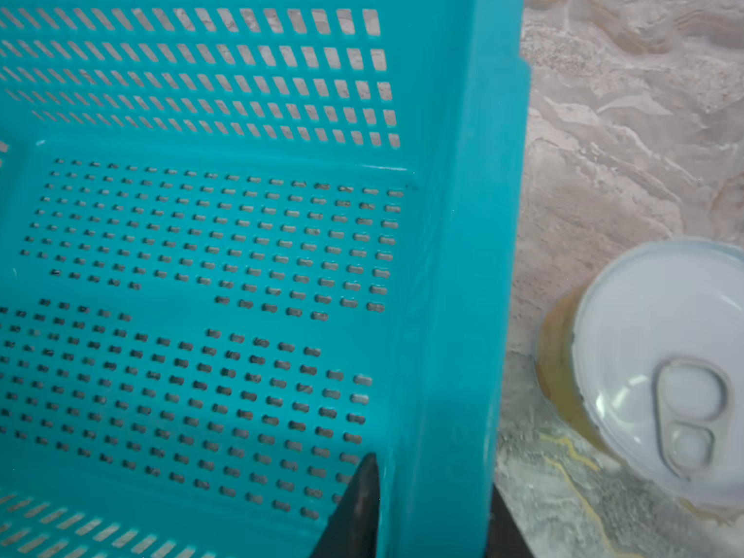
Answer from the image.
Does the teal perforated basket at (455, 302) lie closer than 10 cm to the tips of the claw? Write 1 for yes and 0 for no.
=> 1
